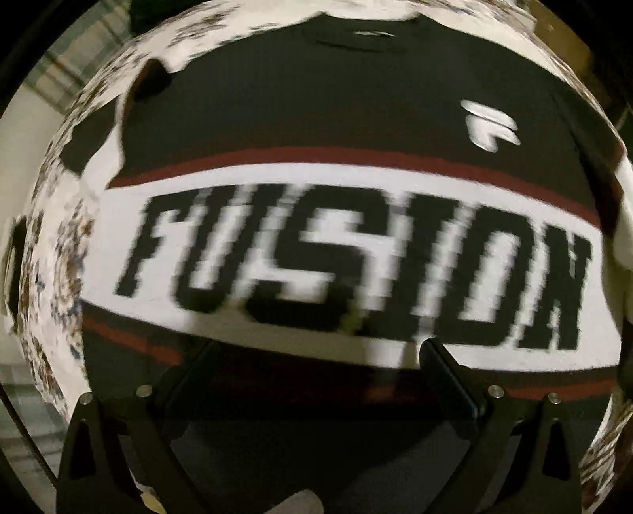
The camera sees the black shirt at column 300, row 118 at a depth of 14.2 cm.
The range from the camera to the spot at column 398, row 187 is 12.4 cm.
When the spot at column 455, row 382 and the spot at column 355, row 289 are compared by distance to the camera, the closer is the spot at column 455, row 382.
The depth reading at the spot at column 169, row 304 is 13.4 cm.
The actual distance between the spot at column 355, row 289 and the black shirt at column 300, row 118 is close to 11.9 cm.
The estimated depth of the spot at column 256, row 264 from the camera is 12.9 cm.
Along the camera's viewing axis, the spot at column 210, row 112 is 15.6 cm out.
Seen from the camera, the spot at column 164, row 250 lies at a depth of 14.2 cm.
